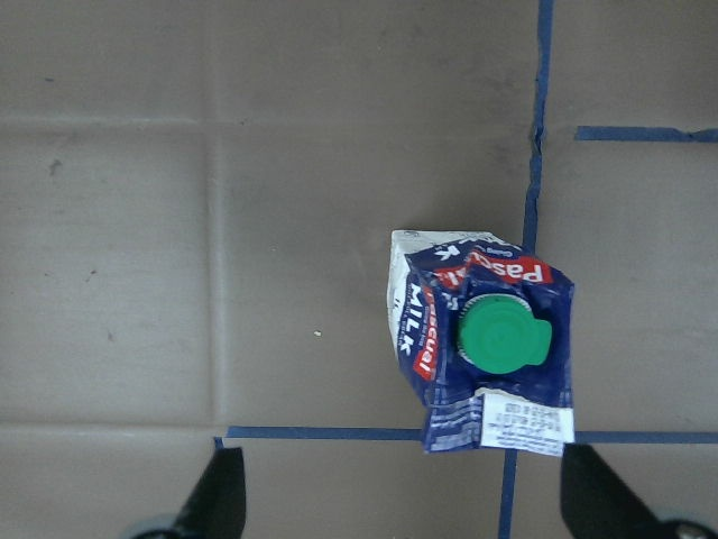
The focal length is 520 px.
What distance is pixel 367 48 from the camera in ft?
1.209

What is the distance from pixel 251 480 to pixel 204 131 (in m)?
0.277

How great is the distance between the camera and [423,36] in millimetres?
367

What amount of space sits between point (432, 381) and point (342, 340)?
0.191 metres

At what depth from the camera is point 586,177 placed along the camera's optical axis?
0.385m

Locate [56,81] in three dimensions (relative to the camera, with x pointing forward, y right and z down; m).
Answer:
(0.370, -0.222, -0.132)

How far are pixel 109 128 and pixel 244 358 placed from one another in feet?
0.647

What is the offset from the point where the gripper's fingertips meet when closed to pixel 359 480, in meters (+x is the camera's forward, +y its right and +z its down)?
(0.265, -0.016, 0.115)

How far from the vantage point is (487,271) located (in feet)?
0.733

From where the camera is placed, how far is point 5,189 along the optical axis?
38.2cm

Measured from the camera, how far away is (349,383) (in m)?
0.410

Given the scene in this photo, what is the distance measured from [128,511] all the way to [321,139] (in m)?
0.341

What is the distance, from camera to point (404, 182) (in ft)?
1.261

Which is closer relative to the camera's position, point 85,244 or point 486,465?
point 85,244

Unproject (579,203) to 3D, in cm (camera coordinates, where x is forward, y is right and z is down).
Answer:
(38.8, 16.0, -4.7)

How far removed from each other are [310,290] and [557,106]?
0.227m

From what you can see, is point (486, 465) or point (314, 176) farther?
point (486, 465)

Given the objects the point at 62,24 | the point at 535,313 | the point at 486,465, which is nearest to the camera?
the point at 535,313

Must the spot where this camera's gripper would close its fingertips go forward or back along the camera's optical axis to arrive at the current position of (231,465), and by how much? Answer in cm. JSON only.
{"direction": "back", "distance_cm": 2.7}

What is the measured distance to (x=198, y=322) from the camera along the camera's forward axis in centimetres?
40.1

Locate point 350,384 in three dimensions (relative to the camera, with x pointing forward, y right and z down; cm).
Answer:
(41.1, -1.2, 9.4)

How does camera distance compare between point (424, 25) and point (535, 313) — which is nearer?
point (535, 313)

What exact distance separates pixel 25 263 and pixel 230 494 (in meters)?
0.350

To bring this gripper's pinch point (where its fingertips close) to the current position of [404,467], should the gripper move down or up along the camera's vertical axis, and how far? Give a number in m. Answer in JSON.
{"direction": "down", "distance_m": 0.104}

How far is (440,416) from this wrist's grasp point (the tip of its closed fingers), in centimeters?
6.0

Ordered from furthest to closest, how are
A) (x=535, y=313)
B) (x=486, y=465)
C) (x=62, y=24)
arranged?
(x=486, y=465) > (x=62, y=24) > (x=535, y=313)

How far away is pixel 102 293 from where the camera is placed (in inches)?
15.61
